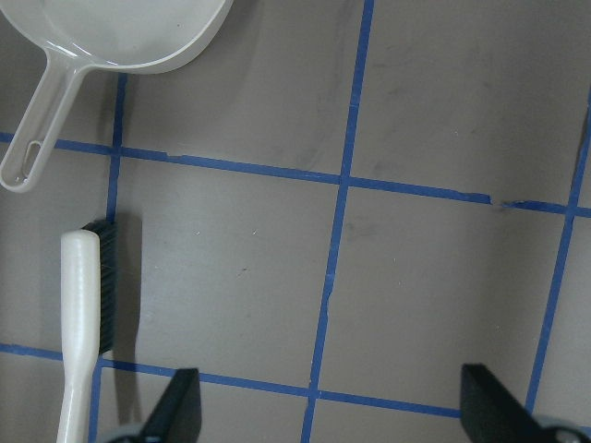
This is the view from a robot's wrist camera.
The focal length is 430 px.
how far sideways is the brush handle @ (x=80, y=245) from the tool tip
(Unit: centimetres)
Left by 22.3 cm.
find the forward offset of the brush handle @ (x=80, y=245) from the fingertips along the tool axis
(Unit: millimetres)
253 mm.
